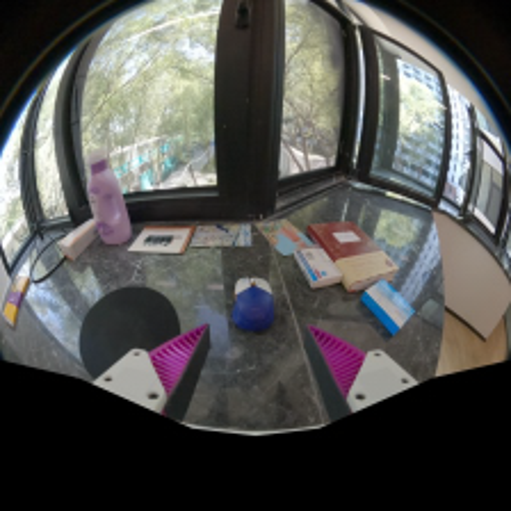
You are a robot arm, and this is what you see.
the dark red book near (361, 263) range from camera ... 38.4 centimetres
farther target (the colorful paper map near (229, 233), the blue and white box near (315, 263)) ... the colorful paper map
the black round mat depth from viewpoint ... 29.1 centimetres
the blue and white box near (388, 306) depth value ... 29.5 centimetres
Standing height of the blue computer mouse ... 4.1 centimetres
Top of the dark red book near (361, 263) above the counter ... 3.3 centimetres
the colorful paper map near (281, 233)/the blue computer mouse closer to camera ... the blue computer mouse
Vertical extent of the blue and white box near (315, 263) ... 2.2 centimetres
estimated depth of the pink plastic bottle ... 37.9 centimetres
